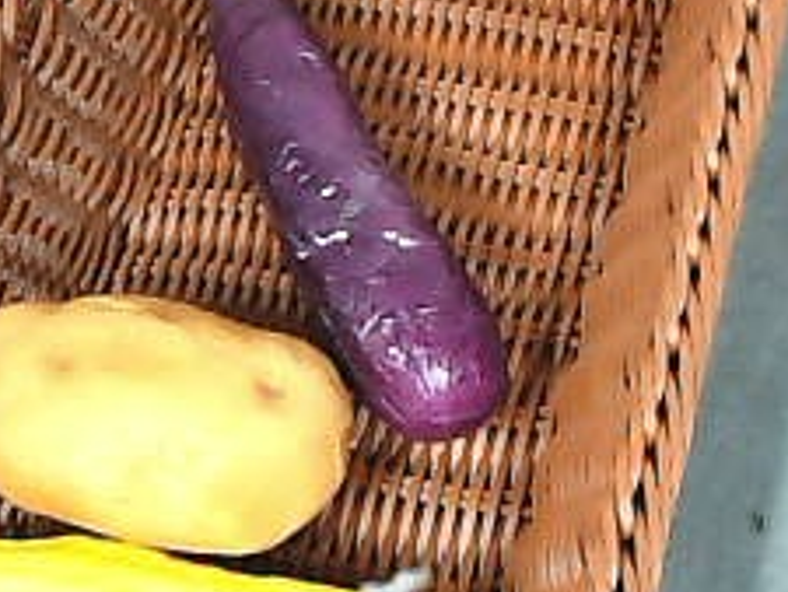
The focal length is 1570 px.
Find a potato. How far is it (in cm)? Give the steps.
Location: (155, 422)
Opposite edges: (123, 539), (182, 304)
Size in the image = sqrt((182 - 123)^2 + (539 - 304)^2) = 242 px
Actual size ≈ 5.5 cm
Depth = focal length * actual size / size in the image = 1570 * 5.5 / 242 = 35.7 cm
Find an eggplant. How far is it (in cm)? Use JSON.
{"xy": [411, 327], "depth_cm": 36.4}
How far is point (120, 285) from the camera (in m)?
0.428
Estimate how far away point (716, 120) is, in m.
0.360
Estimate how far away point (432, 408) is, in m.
0.367
